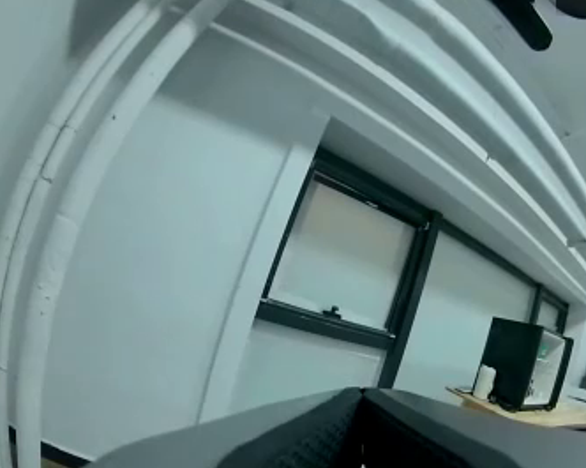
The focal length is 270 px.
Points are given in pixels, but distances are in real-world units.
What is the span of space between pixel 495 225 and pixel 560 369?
1.049m

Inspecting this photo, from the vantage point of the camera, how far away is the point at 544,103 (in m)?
1.597

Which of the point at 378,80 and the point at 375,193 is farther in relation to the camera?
the point at 375,193

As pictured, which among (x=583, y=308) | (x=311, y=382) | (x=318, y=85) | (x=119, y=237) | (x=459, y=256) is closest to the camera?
(x=119, y=237)

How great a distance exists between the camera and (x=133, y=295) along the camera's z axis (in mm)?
904

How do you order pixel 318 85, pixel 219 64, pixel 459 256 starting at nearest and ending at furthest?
pixel 219 64 → pixel 318 85 → pixel 459 256

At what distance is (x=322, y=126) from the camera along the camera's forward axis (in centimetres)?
113.7

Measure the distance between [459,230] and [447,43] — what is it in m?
1.311

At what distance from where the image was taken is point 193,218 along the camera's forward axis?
0.982m

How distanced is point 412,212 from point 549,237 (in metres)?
1.258

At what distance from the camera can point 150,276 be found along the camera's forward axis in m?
0.927

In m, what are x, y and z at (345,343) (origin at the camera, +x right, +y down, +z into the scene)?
(0.276, 0.617, 1.402)

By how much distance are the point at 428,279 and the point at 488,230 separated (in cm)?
54.1

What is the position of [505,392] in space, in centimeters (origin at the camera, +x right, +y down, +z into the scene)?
(109.9, 85.5, 97.8)

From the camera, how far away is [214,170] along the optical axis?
101.3 cm

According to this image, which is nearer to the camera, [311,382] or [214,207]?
[214,207]

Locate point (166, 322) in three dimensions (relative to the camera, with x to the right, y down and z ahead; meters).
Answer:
(-0.463, 0.305, 0.925)

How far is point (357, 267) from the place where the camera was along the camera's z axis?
148.3cm

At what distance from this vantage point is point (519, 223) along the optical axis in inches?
58.73

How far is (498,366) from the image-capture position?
1093 millimetres

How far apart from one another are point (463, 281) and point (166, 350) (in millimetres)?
1855

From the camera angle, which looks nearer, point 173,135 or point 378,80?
point 173,135

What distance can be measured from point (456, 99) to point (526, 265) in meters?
1.695
